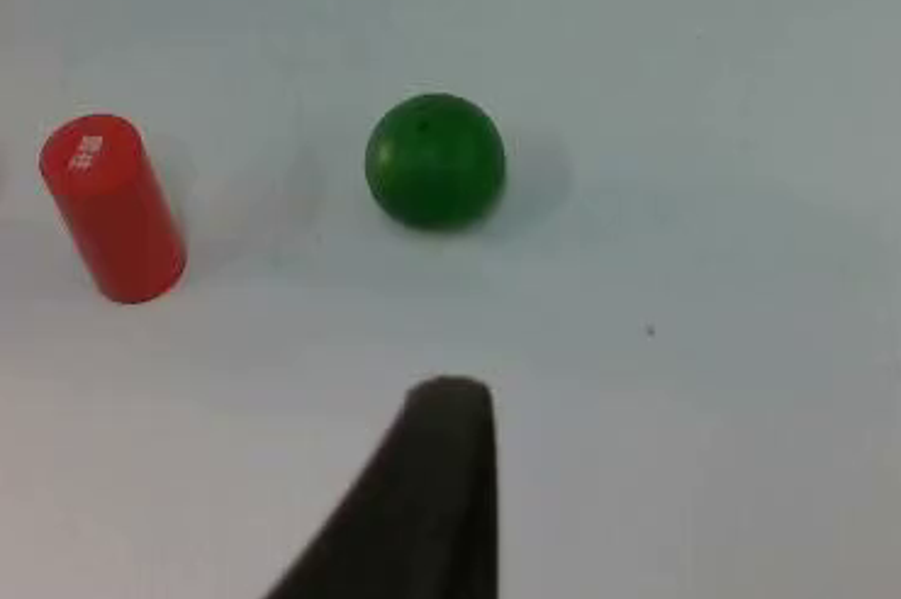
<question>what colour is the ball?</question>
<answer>the ball is green.</answer>
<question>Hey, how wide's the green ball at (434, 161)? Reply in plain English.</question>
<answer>4.3 cm</answer>
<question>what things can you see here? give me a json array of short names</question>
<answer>["red cylinder", "green ball", "dark gripper finger", "pale surface"]</answer>
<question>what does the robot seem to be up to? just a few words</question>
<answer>maybe reaching for an object</answer>
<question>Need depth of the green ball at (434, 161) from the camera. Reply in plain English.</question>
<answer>About 44.4 cm from the camera.</answer>
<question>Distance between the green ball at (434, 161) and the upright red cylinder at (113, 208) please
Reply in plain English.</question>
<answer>Around 9.3 cm.</answer>
